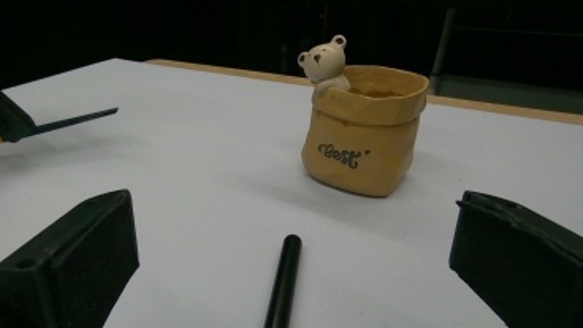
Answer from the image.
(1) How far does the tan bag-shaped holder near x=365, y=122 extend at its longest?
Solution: 10.1 centimetres.
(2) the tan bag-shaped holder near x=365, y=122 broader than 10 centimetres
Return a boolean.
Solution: False
